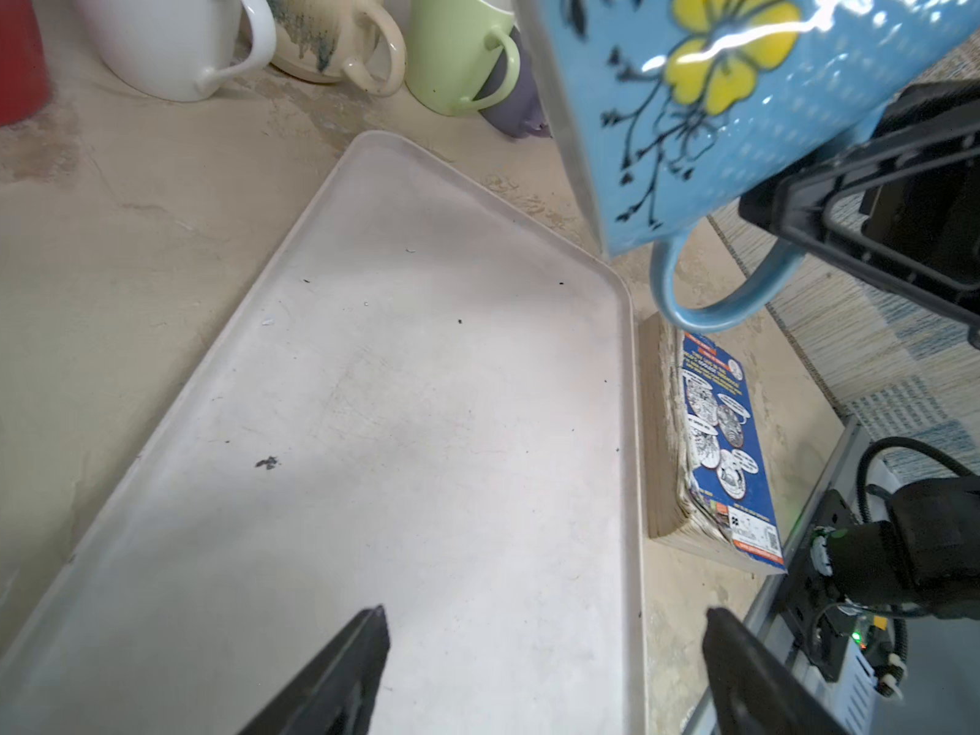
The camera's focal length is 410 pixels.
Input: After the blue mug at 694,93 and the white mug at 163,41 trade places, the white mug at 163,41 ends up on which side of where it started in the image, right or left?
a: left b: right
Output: b
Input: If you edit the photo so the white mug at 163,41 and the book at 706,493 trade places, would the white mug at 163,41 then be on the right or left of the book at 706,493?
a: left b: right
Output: b
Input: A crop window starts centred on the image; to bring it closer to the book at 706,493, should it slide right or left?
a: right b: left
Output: a
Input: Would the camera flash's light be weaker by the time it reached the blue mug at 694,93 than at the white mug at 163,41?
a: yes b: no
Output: b
